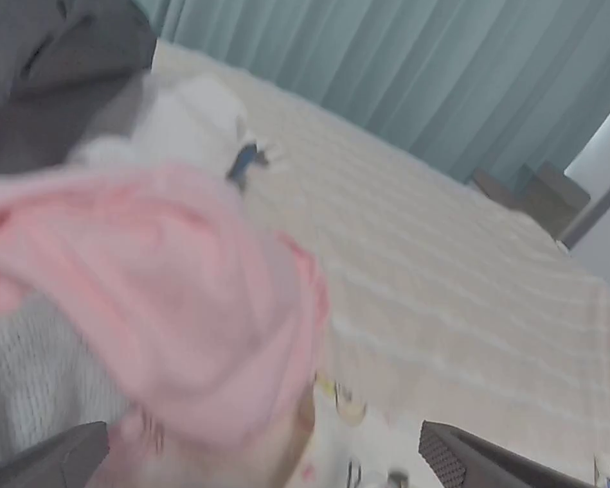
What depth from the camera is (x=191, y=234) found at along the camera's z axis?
12.1 cm

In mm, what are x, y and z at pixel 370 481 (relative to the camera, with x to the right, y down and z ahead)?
(42, 139, 169)

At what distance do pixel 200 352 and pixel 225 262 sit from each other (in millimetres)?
37

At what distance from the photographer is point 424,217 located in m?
0.607

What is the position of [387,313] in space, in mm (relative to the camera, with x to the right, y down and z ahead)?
(83, 67, 324)

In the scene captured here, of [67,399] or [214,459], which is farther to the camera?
[214,459]

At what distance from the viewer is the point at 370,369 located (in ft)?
0.835

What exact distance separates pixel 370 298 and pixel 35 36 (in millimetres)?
332

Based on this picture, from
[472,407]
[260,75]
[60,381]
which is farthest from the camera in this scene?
[260,75]

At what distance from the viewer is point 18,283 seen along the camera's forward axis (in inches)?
3.44

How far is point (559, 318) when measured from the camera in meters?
0.572

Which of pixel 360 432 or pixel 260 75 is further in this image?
pixel 260 75

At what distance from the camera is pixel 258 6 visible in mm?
994

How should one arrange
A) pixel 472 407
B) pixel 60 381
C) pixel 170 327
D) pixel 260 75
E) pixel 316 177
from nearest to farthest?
1. pixel 60 381
2. pixel 170 327
3. pixel 472 407
4. pixel 316 177
5. pixel 260 75

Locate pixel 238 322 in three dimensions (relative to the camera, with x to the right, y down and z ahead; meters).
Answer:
(-0.027, 0.032, 0.131)

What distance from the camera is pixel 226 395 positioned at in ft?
0.440

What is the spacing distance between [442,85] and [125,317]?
1.348 m

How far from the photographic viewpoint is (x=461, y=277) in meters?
0.481

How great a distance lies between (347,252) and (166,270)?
0.912 ft

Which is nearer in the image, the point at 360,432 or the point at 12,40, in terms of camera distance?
the point at 12,40

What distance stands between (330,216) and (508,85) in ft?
3.896

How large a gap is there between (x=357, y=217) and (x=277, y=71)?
2.968 feet

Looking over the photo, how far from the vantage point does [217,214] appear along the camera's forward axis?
132 mm
